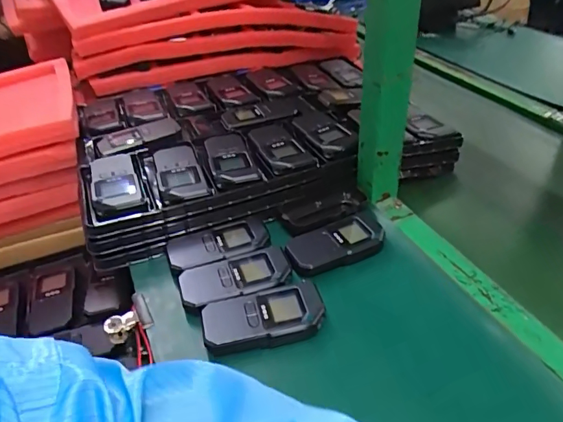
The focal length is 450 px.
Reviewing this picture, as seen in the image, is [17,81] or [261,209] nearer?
[261,209]

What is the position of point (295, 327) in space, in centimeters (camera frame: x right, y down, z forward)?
(1.3, 10.8, 42.0)

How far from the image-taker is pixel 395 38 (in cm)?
46.9

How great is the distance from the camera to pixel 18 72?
77.5 cm

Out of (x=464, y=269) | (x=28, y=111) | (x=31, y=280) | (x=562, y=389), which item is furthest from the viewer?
(x=28, y=111)

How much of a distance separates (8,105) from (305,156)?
0.54 metres

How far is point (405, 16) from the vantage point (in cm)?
45.3

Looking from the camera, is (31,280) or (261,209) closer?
(261,209)

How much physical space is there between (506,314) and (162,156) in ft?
1.46

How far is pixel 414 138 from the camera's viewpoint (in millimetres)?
622

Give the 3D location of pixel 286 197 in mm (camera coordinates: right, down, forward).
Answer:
(7, -17, 559)

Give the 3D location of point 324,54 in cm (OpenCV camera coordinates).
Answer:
(8.9, -32.0, 92.4)

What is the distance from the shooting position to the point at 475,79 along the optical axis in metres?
0.91

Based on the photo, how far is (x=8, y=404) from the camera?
231mm

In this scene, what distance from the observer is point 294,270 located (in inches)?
19.55

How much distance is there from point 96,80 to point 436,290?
2.193 feet

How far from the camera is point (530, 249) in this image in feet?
2.38

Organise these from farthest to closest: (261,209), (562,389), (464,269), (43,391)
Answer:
(261,209) → (464,269) → (562,389) → (43,391)

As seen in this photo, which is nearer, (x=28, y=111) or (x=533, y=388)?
(x=533, y=388)

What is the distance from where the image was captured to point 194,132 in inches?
27.01

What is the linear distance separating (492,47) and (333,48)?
0.45 meters

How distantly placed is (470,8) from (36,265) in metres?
1.06

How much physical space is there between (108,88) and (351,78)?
42.9 centimetres
